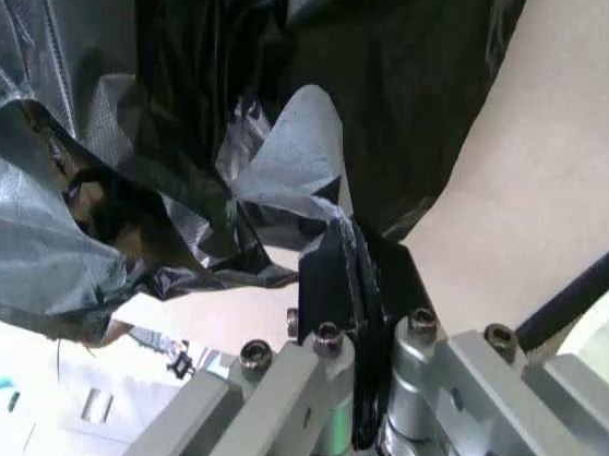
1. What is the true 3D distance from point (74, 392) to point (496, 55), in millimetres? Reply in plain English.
My estimate is 1249 millimetres.
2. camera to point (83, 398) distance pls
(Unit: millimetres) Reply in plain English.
I'd estimate 1059 millimetres.
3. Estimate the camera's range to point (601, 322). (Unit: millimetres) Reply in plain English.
Approximately 229 millimetres.
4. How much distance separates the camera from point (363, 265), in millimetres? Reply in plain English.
Around 113 millimetres.
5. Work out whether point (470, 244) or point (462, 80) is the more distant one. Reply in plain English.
That would be point (470, 244).
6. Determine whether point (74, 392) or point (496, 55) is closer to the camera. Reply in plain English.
Point (496, 55), by the look of it.
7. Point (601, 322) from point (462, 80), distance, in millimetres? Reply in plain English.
About 163 millimetres apart.
